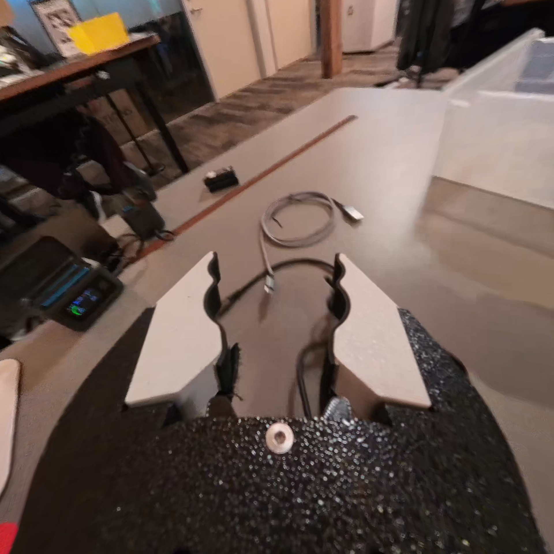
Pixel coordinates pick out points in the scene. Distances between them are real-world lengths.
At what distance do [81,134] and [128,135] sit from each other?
2.385 metres

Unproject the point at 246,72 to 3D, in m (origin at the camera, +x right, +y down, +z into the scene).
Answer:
(-0.467, -3.109, 3.535)

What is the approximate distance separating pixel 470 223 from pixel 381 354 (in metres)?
0.282

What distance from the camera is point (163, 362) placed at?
6.9cm

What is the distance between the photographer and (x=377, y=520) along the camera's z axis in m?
0.040

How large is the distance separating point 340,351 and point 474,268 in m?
0.236

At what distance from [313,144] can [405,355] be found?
489 millimetres

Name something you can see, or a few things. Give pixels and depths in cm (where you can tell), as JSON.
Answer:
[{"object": "desk", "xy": [389, 269], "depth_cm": 24.9}, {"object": "grey cable", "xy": [295, 220]}, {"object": "counter", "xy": [419, 269], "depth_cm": 24.1}]

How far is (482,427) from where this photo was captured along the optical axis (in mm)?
56

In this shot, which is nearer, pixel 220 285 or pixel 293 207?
pixel 220 285

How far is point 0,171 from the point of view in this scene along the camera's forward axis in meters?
2.480

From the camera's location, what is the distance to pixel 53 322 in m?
0.306

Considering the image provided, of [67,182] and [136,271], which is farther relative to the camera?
[67,182]

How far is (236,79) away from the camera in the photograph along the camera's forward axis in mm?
3500

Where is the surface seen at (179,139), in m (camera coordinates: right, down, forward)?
(-1.157, -1.639, 2.770)

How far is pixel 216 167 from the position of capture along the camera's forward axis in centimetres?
49.1

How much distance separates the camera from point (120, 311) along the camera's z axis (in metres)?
0.292
